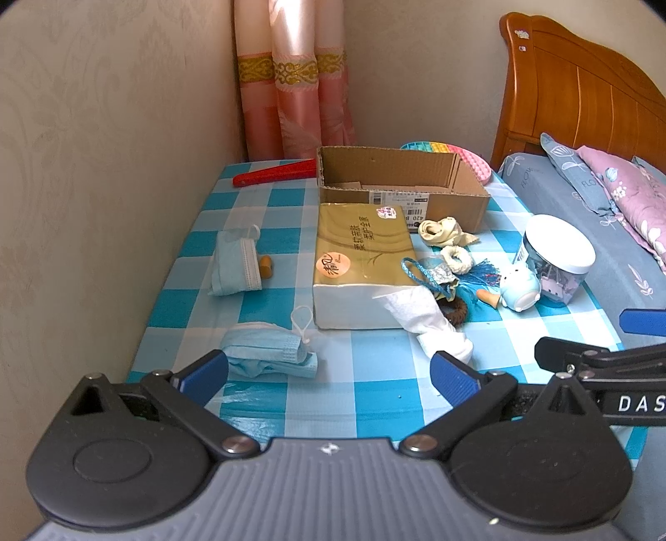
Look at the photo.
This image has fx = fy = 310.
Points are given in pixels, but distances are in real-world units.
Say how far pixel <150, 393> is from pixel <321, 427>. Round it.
Best guess: 17 cm.
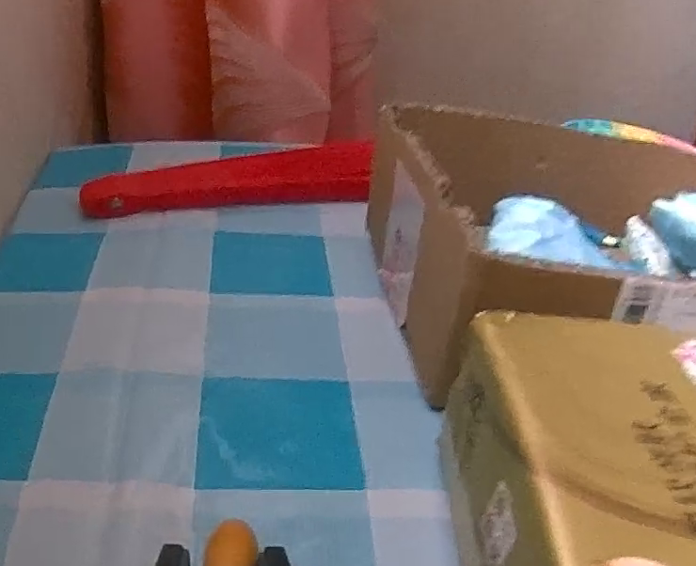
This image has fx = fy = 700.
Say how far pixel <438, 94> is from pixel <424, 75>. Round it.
Best guess: 4 cm.
